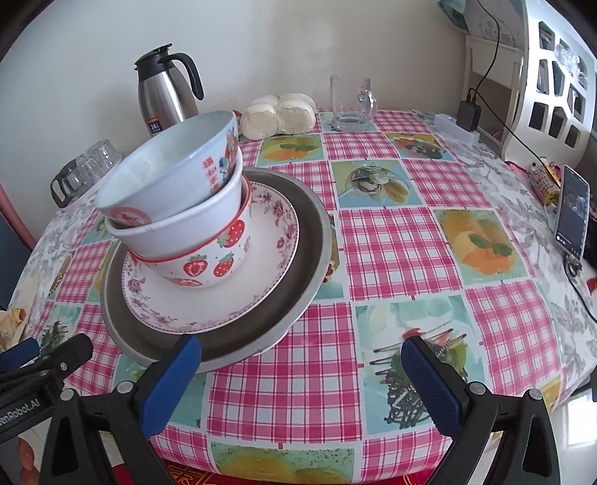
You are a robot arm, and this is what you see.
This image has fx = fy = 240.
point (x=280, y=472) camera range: 0.122 metres.
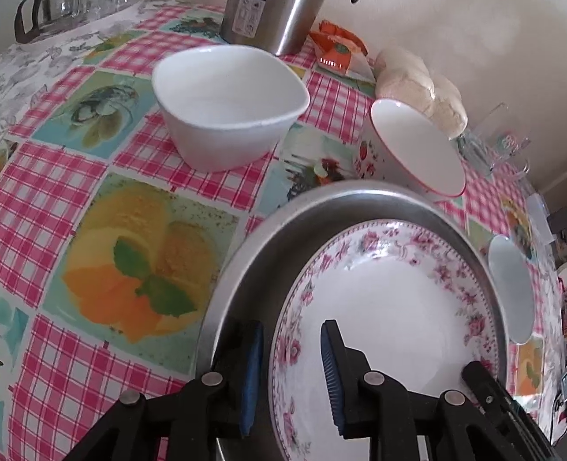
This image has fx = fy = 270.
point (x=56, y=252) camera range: 0.142 metres.
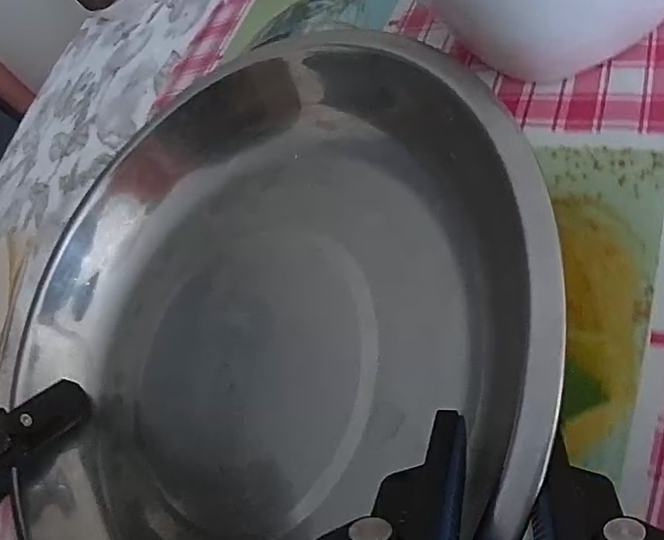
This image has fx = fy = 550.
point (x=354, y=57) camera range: 0.169 metres.
